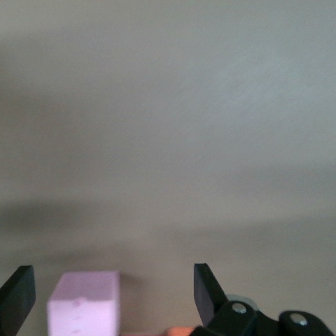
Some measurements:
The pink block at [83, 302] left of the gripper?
Yes.
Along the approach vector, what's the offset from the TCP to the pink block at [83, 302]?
78mm from the fingertips.
